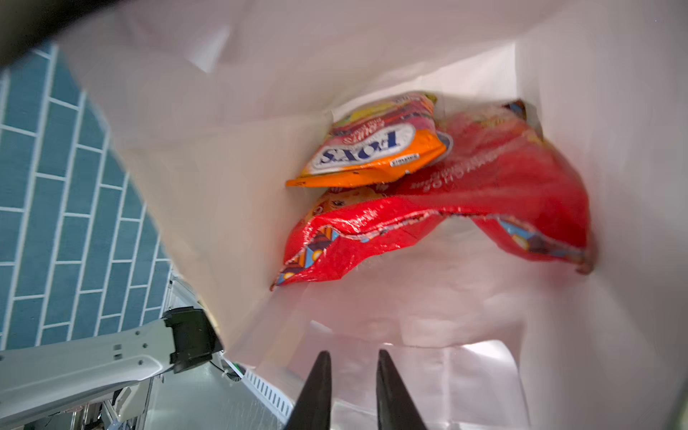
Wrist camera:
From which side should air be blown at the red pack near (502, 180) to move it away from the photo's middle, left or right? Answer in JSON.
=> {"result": "left"}
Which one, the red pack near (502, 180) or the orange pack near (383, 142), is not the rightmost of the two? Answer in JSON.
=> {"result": "the orange pack"}
